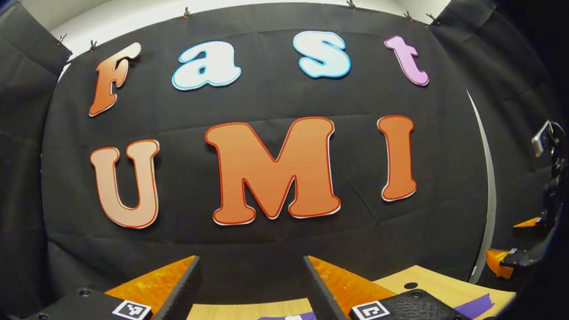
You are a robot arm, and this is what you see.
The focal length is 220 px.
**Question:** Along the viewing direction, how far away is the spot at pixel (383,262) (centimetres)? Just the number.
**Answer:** 67.0

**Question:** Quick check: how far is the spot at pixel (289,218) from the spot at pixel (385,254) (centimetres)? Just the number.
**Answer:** 43.3

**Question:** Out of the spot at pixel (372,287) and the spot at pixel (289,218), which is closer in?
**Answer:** spot at pixel (372,287)

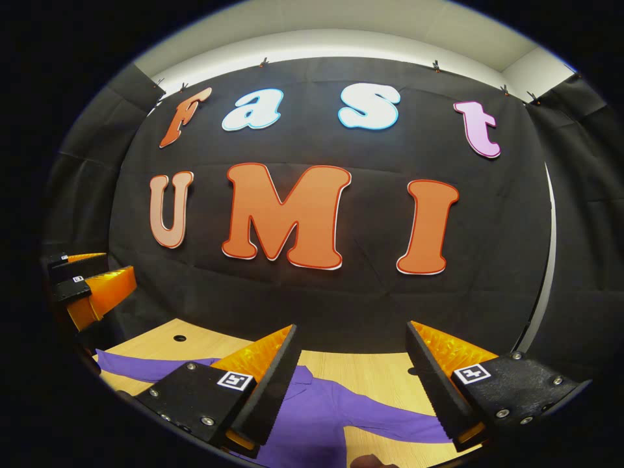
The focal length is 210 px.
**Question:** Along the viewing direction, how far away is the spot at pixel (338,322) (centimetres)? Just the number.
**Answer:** 60.8

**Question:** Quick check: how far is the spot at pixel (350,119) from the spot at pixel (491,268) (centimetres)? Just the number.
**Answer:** 69.5

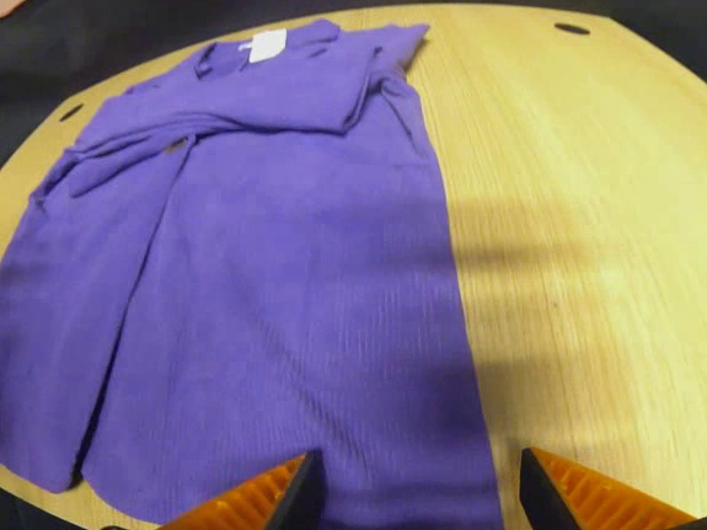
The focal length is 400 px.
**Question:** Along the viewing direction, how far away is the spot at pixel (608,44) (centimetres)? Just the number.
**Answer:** 38.0

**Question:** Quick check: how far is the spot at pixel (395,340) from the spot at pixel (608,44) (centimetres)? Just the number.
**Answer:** 54.7

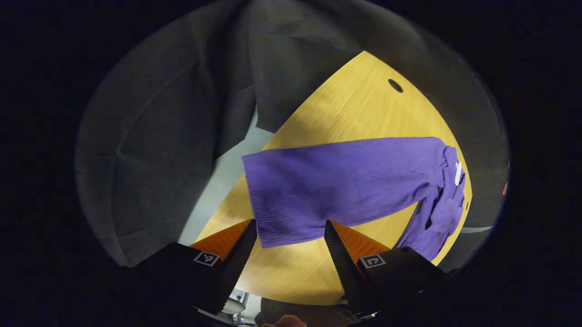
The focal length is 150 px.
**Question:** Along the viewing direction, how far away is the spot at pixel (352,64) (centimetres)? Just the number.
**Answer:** 23.6

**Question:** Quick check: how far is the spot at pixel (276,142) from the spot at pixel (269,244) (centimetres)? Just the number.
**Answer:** 14.6

